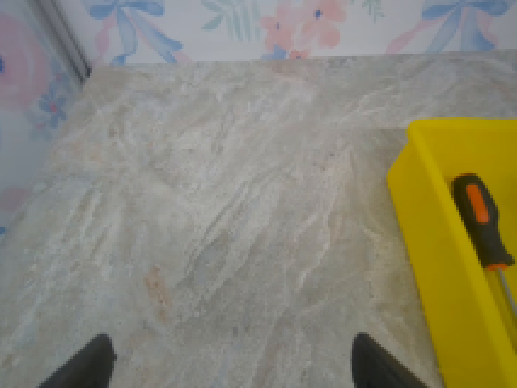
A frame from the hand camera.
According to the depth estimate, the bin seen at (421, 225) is 23.7 cm from the camera.
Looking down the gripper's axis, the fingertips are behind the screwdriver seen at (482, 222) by 14.8 cm.
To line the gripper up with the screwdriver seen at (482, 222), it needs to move 25.1 cm to the right.
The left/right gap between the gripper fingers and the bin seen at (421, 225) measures 18.2 cm to the right.
